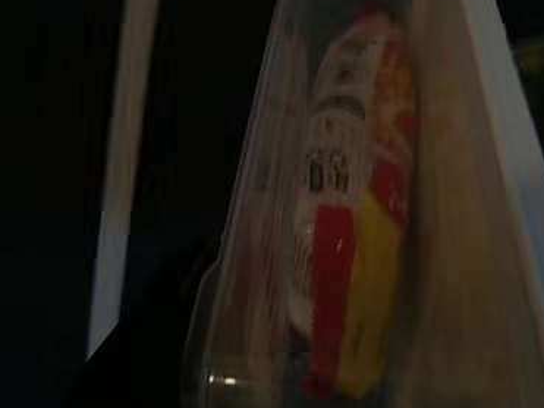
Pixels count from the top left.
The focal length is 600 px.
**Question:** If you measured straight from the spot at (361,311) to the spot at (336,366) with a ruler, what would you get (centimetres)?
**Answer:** 1.2

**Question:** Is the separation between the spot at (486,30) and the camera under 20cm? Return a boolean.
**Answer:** true

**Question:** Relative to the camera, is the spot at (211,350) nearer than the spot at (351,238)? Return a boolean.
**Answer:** true

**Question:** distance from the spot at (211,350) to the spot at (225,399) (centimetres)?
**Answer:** 0.7

